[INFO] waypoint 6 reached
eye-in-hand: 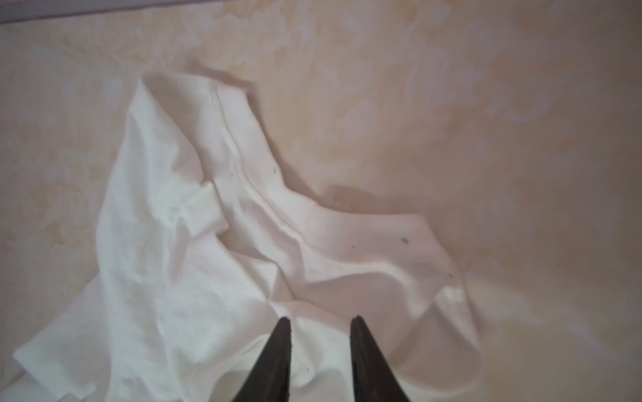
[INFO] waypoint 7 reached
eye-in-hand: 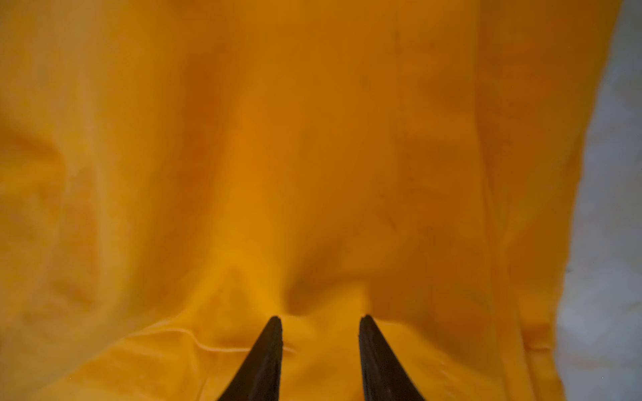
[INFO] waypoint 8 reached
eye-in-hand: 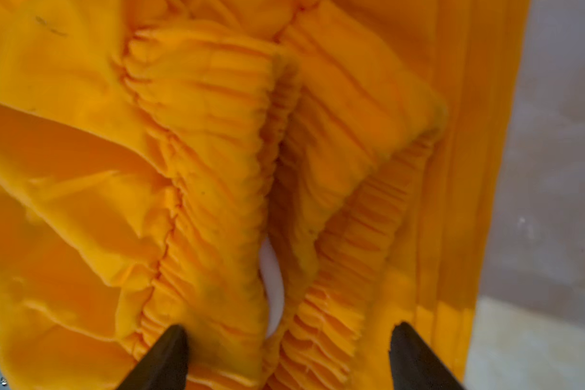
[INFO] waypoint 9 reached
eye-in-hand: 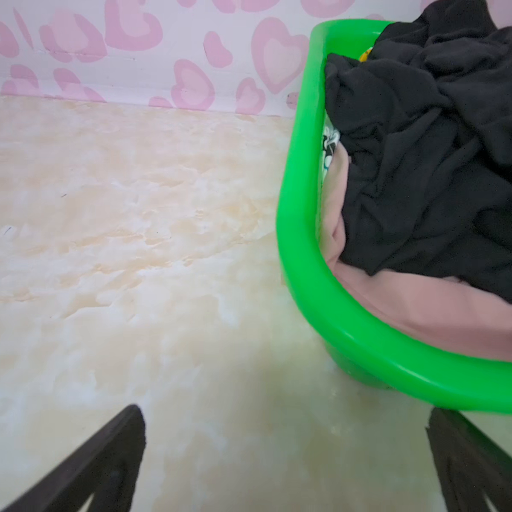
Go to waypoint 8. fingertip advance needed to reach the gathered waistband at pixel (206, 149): 0.6 cm.
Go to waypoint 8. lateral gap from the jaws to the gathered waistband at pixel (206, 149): 1.7 cm to the left.
